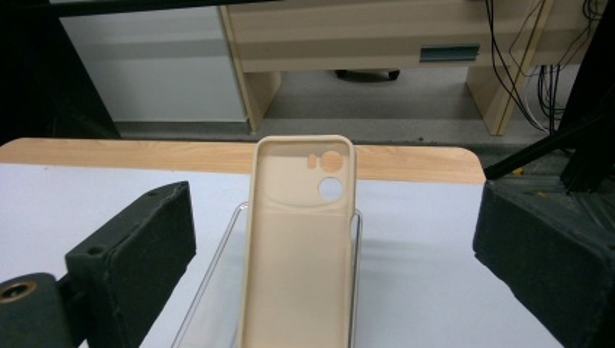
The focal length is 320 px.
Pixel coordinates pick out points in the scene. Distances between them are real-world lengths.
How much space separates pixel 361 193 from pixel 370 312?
13.7 cm

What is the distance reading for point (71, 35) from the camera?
1457 millimetres

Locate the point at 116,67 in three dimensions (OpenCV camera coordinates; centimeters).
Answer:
(-92.8, -51.9, 152.9)

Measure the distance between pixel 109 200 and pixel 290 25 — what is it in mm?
1113

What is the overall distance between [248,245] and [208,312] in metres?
0.078

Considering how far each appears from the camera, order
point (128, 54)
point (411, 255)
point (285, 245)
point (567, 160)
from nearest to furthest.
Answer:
point (285, 245)
point (411, 255)
point (567, 160)
point (128, 54)

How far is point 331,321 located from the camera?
0.719 feet

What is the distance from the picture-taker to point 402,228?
1.020 ft

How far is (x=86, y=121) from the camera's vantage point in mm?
1407

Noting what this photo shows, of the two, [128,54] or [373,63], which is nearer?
[373,63]

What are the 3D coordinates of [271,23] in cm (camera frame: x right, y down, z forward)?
(-14.2, -61.5, 129.1)

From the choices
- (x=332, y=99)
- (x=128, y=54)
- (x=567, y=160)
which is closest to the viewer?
(x=567, y=160)

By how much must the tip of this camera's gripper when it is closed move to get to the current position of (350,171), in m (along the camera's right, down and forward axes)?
(0.024, -0.008, 0.123)

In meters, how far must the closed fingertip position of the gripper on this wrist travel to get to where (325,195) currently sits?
0.131

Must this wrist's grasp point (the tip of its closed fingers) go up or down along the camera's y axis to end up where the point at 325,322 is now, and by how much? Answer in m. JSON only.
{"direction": "down", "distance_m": 0.098}

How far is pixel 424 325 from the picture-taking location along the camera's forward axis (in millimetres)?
237

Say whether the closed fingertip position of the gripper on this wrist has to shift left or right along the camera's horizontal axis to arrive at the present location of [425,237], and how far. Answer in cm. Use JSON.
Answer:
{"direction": "right", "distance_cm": 10.5}

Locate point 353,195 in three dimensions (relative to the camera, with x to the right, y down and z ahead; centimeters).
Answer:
(3.4, 1.6, 23.2)

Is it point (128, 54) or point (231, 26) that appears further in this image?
point (128, 54)

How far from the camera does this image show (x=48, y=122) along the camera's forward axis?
1.366 metres

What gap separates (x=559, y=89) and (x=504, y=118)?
0.725 ft

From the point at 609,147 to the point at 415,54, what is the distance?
0.713 meters

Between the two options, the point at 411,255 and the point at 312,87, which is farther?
the point at 312,87

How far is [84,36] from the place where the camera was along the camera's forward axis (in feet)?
4.761

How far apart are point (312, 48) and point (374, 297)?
4.079ft

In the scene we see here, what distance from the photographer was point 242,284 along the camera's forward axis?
0.754 ft

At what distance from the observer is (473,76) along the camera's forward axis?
1680 mm
